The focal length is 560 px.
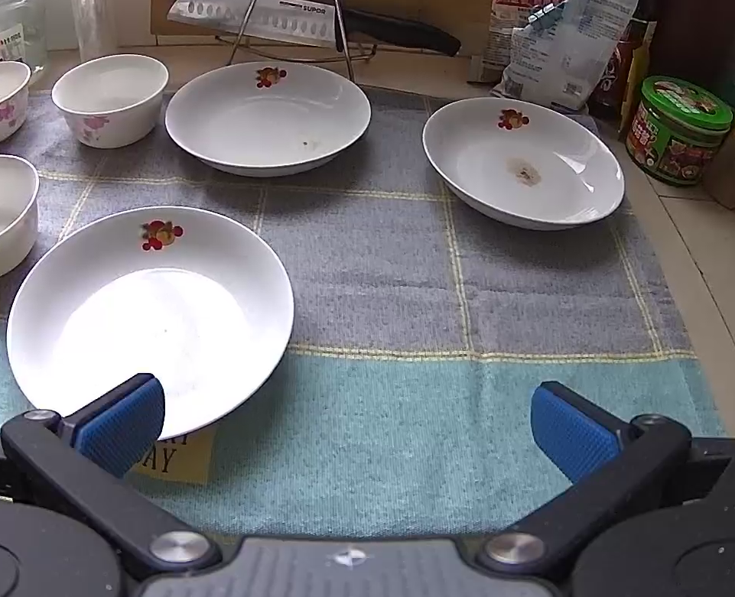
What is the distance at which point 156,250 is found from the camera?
0.377 metres

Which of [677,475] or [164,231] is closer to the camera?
[677,475]

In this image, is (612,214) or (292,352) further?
(612,214)

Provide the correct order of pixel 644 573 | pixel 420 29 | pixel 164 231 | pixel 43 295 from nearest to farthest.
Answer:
pixel 644 573 < pixel 43 295 < pixel 164 231 < pixel 420 29

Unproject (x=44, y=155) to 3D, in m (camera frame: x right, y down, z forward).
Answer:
(-0.296, -0.126, 0.444)

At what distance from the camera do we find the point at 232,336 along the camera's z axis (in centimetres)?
34.5

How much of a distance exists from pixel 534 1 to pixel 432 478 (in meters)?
0.522

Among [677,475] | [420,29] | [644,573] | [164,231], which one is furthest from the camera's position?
[420,29]

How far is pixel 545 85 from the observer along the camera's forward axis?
1.817 feet

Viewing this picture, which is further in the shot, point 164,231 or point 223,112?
point 223,112

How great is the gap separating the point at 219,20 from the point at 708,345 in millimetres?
542

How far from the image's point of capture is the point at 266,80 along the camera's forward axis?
20.84 inches

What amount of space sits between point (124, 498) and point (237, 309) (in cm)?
29.7

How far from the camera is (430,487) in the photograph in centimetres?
29.9

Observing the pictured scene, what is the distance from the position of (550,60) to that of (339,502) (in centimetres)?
48.5

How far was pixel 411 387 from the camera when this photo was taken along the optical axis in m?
0.341

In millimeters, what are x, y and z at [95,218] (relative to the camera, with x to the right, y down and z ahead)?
(-216, -61, 408)

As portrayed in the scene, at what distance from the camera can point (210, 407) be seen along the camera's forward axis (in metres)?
0.297

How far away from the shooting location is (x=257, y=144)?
18.84 inches

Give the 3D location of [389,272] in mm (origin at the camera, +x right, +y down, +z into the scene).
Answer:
(16, -18, 400)

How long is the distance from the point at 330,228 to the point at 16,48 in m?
0.429

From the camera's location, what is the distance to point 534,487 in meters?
0.304

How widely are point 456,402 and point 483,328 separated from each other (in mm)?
63
